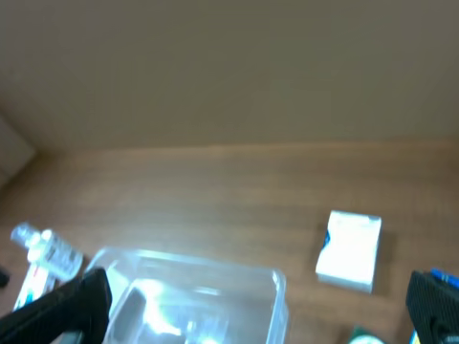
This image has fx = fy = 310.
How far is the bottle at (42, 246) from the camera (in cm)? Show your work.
Physical span ≈ 13.3 cm
Endpoints: (14, 230), (79, 269)
Span in pixels = √((79 - 14)² + (269 - 230)²) = 76 px
Distance from the camera = focal length × physical span / span in pixels = 310 × 13.3 / 76 = 54.2 cm
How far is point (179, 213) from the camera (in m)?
0.645
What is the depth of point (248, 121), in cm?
68.9
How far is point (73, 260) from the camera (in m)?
0.597
